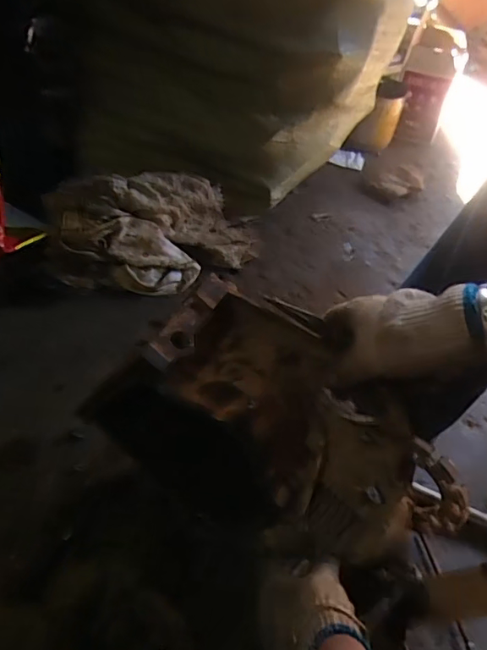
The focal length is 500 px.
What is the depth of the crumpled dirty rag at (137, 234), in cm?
90.6
